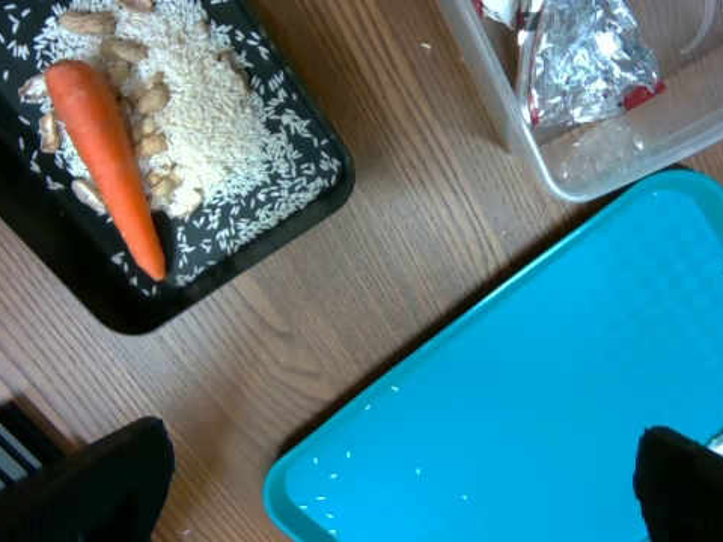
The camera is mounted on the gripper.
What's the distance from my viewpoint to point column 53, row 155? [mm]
Approximately 319 millimetres.
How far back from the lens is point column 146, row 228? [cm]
The depth is 32 centimetres.
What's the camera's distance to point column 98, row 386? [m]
It's about 0.37 metres away.
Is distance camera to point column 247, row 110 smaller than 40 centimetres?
Yep
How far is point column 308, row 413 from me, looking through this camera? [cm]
It's 38 centimetres away.
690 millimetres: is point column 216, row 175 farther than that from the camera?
Nope
